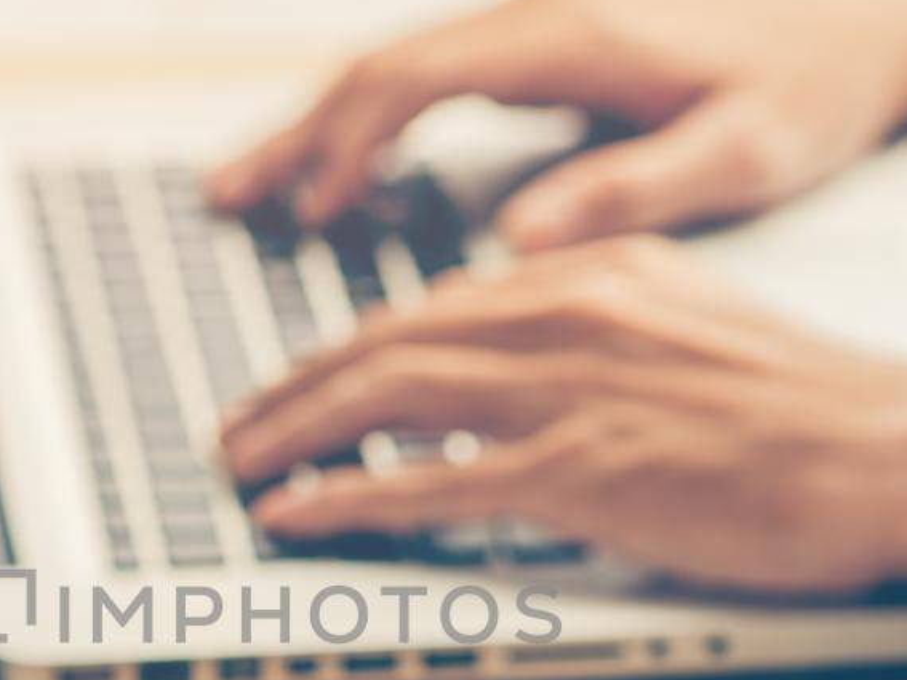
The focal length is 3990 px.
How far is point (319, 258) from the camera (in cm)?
99.8
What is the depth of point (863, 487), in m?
0.840
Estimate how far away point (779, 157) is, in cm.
102.3
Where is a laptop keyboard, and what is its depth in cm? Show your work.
Pixel: (221, 341)
Opposite edges: (32, 218), (575, 556)
Apparent size = √((575 − 32)² + (556 − 218)²) = 640 px
Physical size ≈ 15.3 cm
Distance from the camera = focal length × physical size ÷ apparent size = 3990 × 15.3 ÷ 640 = 95.4 cm
